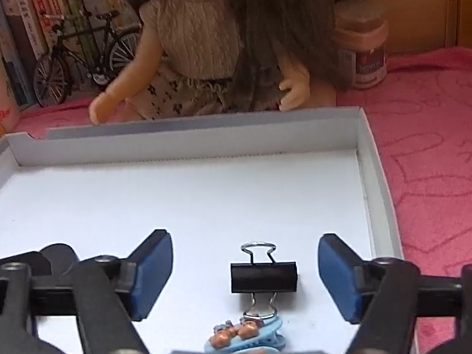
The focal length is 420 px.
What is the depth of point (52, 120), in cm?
42.1
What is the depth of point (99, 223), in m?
0.27
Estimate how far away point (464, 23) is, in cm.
38.3
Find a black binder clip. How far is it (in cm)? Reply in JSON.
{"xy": [259, 279], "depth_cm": 20.2}
